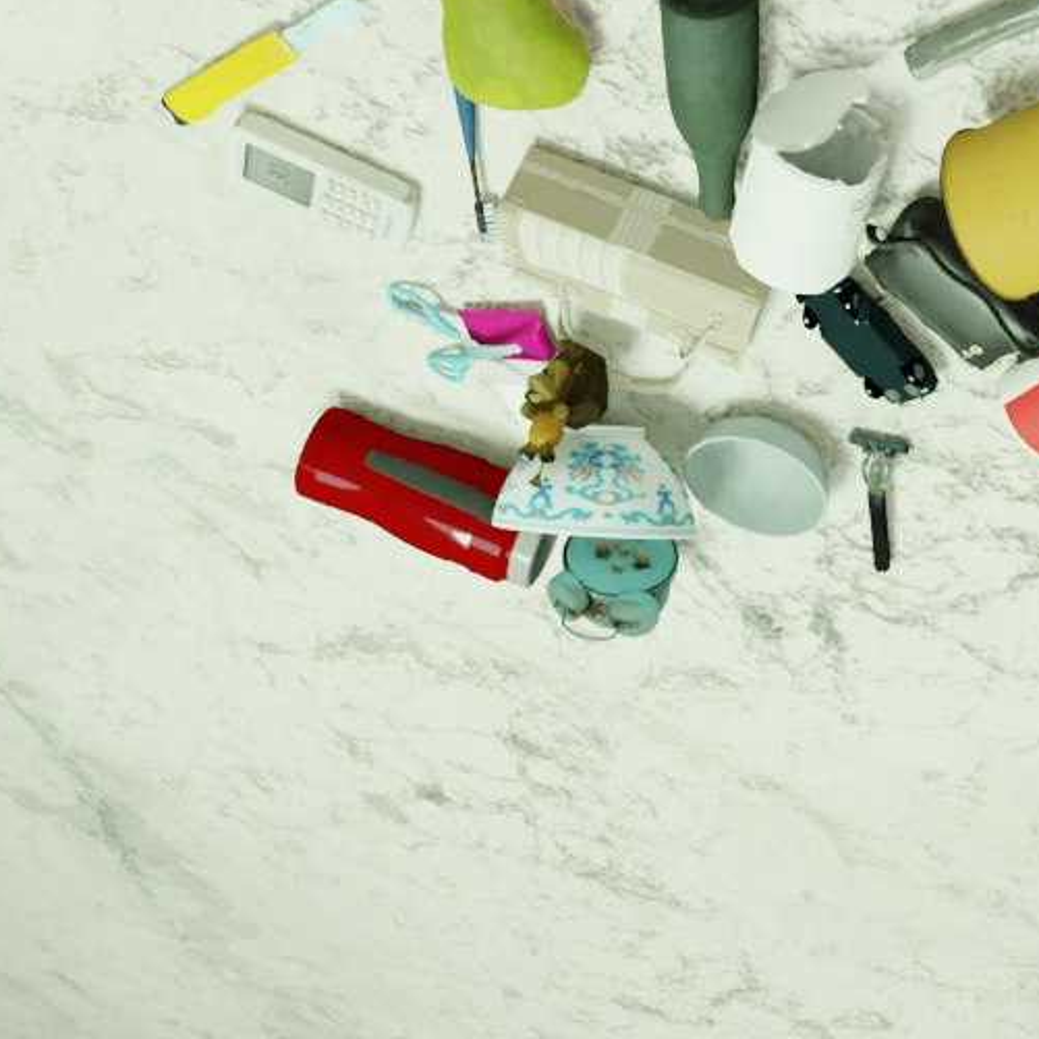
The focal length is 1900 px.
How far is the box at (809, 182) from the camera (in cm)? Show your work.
Opposite edges: (837, 69), (784, 293)
Actual size parallel to the image plane ≈ 13.3 cm
Size in the image = √((837 − 784)² + (293 − 69)²) = 230 px
Distance = focal length × actual size ÷ size in the image = 1900 × 13.3 ÷ 230 = 109.9 cm
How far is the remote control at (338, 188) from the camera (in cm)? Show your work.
Opposite edges: (231, 138), (416, 222)
Actual size parallel to the image plane ≈ 13.9 cm
Size in the image = √((416 − 231)² + (222 − 138)²) = 203 px
Distance = focal length × actual size ÷ size in the image = 1900 × 13.9 ÷ 203 = 130.1 cm
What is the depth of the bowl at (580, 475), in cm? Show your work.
Opposite edges: (495, 498), (692, 501)
Actual size parallel to the image plane ≈ 13.9 cm
Size in the image = √((692 − 495)² + (501 − 498)²) = 197 px
Distance = focal length × actual size ÷ size in the image = 1900 × 13.9 ÷ 197 = 134.1 cm
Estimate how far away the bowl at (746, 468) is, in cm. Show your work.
Opposite edges: (682, 473), (828, 473)
Actual size parallel to the image plane ≈ 10.3 cm
Size in the image = 828 − 682 = 146 px
Distance = focal length × actual size ÷ size in the image = 1900 × 10.3 ÷ 146 = 134.0 cm
